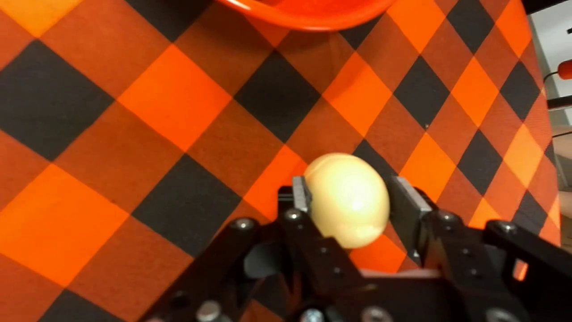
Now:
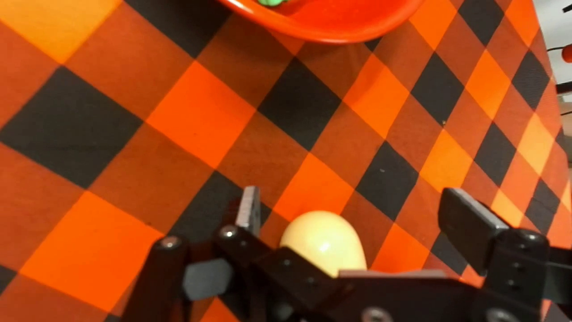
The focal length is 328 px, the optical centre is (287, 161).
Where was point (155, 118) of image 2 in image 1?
[127, 98]
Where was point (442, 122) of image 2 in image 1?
[425, 126]
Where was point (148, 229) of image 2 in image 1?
[112, 206]
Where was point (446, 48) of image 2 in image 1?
[432, 53]
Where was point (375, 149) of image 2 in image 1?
[353, 146]
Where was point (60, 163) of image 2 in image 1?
[27, 133]
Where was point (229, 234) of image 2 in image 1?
on the gripper
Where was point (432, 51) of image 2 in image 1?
[418, 55]
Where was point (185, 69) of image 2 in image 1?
[161, 52]
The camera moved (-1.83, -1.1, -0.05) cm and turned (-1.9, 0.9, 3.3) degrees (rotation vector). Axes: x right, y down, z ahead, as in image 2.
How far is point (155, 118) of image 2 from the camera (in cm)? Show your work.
Same point in image 1: (127, 98)
Lens distortion: small
With the camera's turn undone = (127, 98) rotated by (1.9, -0.9, -3.3) degrees = (116, 96)
Disparity in x = 116 - 155 = -39 px
Pixels from centre = 116 - 287 = -171 px
Depth = (focal length · move right - pixels from centre · move ahead) / disparity = (328 · (-1.83) - (-171) · (-0.05)) / (-39) = (-600.24 - 8.55) / (-39) = -608.79 / (-39) = 15.6 cm
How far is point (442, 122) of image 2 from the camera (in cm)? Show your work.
Same point in image 1: (425, 126)
Lens distortion: small
With the camera's turn undone = (425, 126) rotated by (1.9, -0.9, -3.3) degrees = (417, 107)
Disparity in x = 417 - 442 = -25 px
Pixels from centre = 417 - 287 = 130 px
Depth = (focal length · move right - pixels from centre · move ahead) / disparity = (328 · (-1.83) - 130 · (-0.05)) / (-25) = (-600.24 - (-6.5)) / (-25) = -593.74 / (-25) = 23.7 cm
